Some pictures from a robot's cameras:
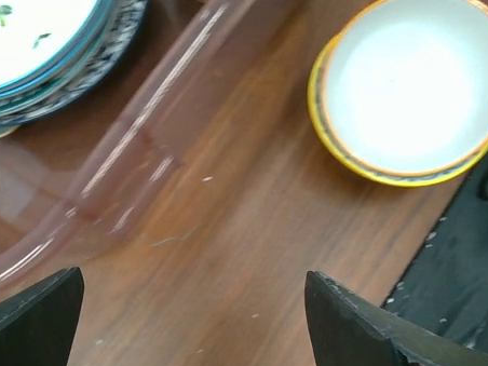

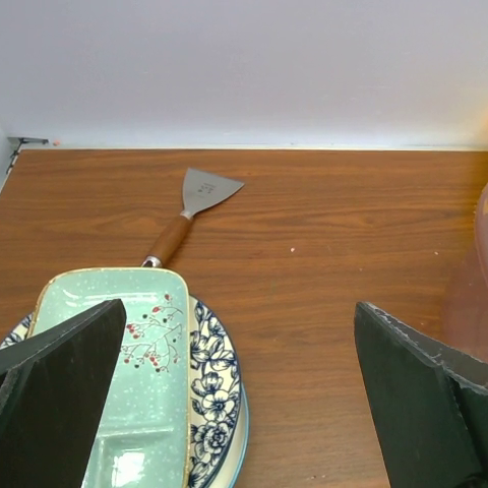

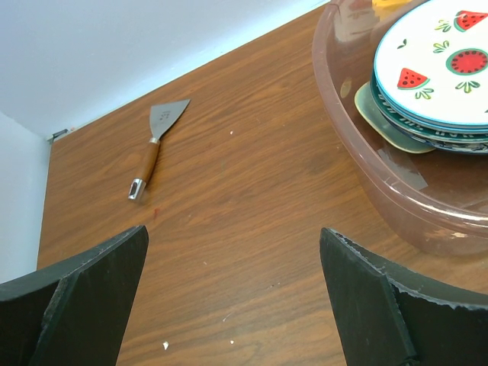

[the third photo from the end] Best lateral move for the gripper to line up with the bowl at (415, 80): right.
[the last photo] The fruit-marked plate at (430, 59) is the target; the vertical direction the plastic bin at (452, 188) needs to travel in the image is up.
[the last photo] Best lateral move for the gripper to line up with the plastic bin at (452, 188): right.
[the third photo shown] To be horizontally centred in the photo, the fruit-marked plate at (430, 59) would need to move left.
